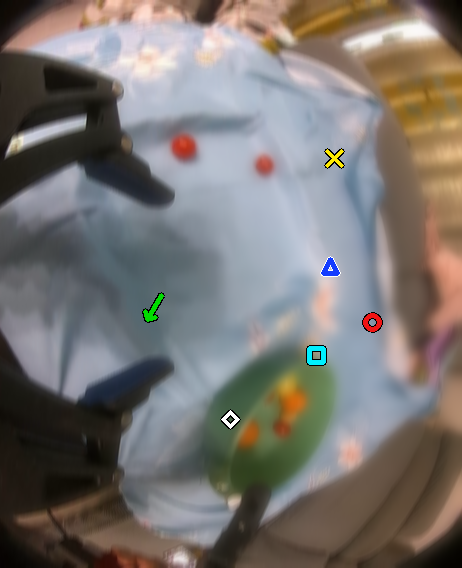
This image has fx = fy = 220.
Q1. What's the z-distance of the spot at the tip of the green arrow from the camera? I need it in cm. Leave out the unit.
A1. 18.8

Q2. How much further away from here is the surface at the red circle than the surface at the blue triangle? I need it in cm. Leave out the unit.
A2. 18.6

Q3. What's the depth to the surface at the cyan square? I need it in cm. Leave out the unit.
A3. 35.7

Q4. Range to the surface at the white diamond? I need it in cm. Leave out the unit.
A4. 18.1

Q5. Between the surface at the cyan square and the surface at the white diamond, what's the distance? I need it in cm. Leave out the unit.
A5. 23.5

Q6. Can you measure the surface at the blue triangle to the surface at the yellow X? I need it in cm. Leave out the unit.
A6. 31.3

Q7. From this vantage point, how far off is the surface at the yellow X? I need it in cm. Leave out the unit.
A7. 42.3

